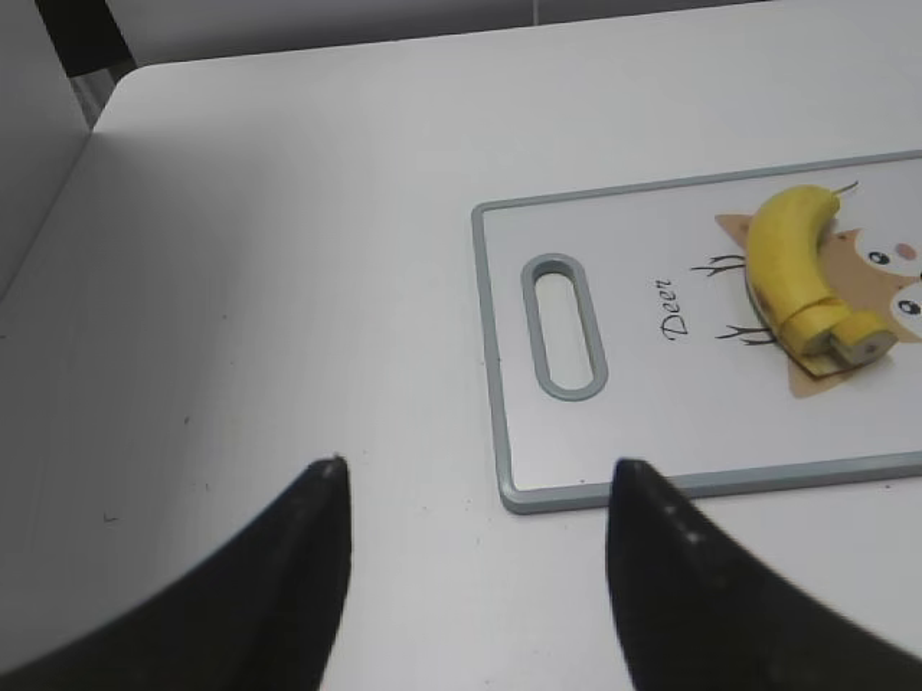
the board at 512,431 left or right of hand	right
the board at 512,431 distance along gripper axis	230 millimetres
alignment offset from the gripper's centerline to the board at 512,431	right by 21 millimetres, then down by 111 millimetres
